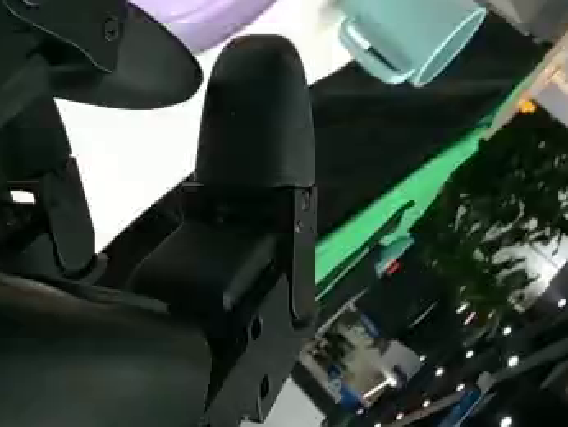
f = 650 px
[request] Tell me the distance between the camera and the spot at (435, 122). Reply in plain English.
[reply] Roughly 1.02 metres from the viewpoint.
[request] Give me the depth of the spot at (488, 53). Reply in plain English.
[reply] Somewhere near 1.10 metres.
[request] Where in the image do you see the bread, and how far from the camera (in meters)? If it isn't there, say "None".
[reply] None
